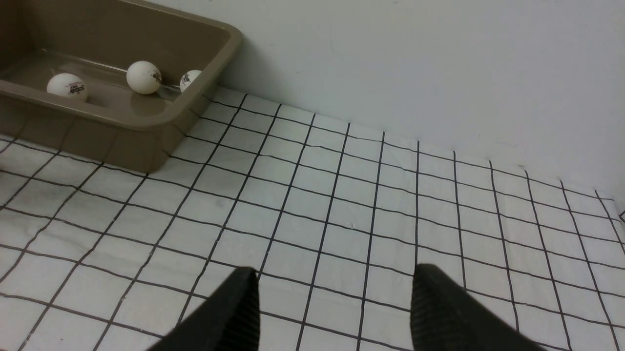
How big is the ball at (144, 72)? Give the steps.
Real span ≈ 3.9 cm
Edges: (144, 61), (144, 94)
Span in pixels = 94 - 61 = 33 px
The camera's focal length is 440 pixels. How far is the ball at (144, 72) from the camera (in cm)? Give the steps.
Distance = focal length × real span / span in pixels = 440 × 3.9 / 33 = 52.0 cm
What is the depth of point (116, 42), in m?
0.555
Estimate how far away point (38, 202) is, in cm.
40.6
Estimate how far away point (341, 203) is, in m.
0.480
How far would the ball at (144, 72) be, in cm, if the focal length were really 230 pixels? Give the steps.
Distance = focal length × real span / span in pixels = 230 × 3.9 / 33 = 27.2 cm
